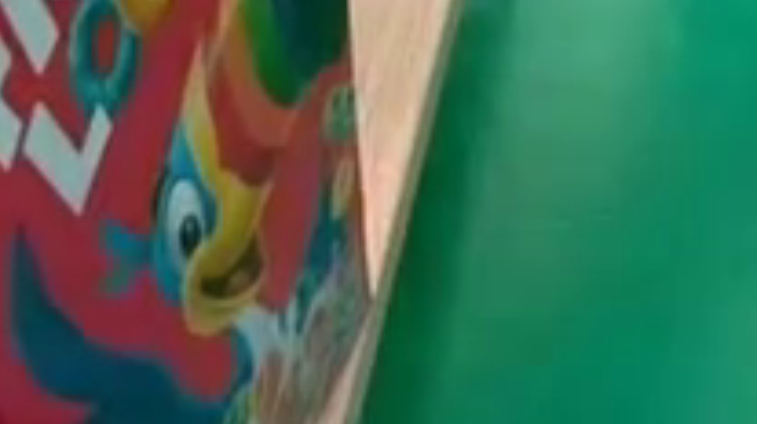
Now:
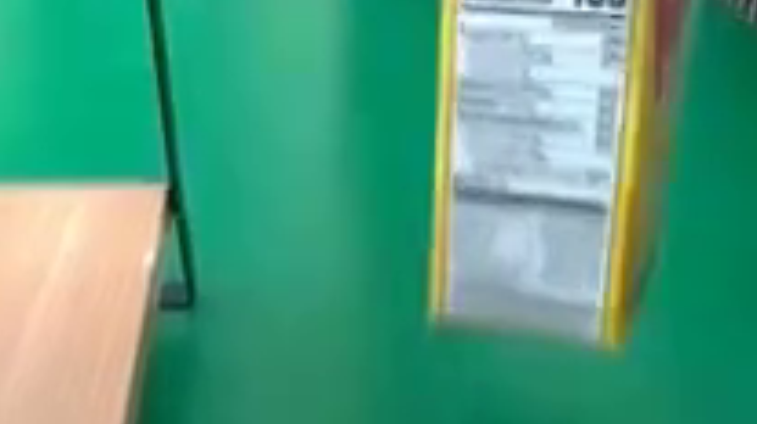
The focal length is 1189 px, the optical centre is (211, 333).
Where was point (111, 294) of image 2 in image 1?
out of view
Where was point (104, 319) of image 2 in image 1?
out of view
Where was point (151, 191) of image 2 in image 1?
out of view
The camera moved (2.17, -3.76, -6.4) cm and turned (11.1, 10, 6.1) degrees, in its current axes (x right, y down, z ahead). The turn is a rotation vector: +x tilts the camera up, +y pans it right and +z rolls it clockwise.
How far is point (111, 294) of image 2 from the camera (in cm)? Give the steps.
Match in image 1: out of view, so can't triangulate
Depth ~ 32.9 cm
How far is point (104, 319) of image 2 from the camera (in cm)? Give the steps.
Match in image 1: out of view, so can't triangulate
Depth ~ 32.2 cm
